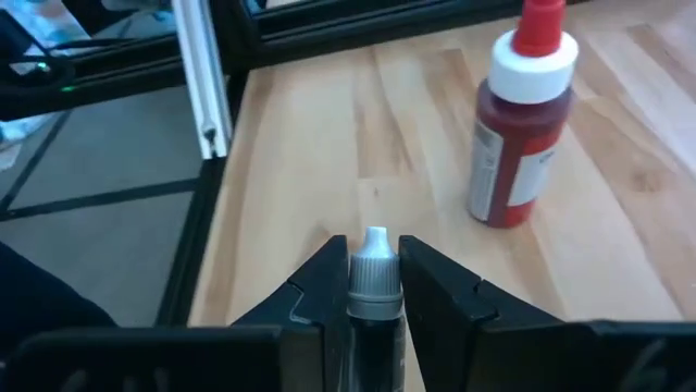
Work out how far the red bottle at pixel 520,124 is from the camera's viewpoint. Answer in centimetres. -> Approximately 13.1 cm
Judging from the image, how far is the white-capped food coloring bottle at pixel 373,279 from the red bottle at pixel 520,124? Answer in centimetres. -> Approximately 8.2 cm
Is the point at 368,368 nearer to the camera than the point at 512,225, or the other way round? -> The point at 368,368
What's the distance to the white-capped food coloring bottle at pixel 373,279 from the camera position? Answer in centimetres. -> Approximately 9.9 cm
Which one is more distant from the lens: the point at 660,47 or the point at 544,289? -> The point at 660,47
